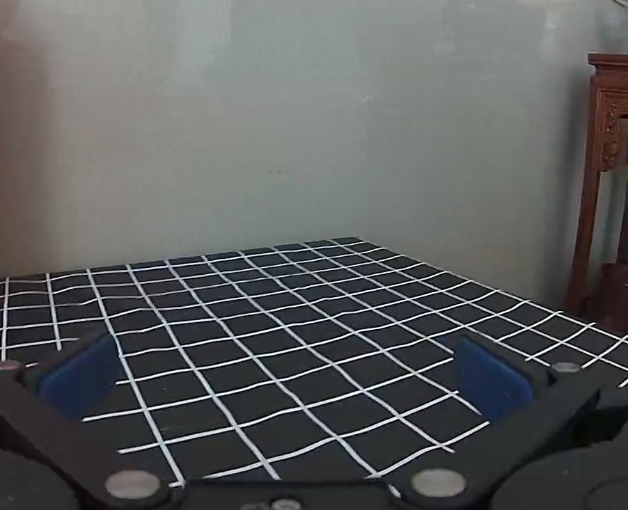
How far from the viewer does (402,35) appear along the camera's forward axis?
0.710m

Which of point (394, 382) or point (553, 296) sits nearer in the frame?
point (394, 382)

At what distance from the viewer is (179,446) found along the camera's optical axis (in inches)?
10.41

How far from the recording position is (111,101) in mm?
525

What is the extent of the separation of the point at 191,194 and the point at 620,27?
1.161 metres

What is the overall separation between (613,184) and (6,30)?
118.5 cm

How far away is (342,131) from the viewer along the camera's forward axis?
69.2 centimetres

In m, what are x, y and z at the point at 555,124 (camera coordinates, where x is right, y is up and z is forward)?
(0.499, 0.258, 0.959)

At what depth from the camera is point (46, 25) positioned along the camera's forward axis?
464 millimetres

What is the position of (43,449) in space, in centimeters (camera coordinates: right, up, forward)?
(-3.7, -2.8, 6.1)

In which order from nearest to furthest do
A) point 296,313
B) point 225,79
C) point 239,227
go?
point 296,313
point 225,79
point 239,227

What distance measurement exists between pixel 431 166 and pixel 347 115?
18.2 cm

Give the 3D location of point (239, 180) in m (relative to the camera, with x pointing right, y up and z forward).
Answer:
(-0.091, 0.091, 0.628)

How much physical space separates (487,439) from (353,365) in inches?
11.88

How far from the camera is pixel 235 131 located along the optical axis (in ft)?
2.006

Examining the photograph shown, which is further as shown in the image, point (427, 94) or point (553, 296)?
point (553, 296)

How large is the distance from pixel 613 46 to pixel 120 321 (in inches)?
49.39

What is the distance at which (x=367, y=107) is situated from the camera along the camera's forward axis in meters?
0.705

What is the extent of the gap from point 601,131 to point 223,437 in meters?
0.867

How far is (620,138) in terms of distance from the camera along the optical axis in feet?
2.801

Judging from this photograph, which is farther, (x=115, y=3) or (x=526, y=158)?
(x=526, y=158)

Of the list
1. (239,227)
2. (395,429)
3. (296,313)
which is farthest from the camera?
(239,227)

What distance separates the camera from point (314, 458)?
0.860ft
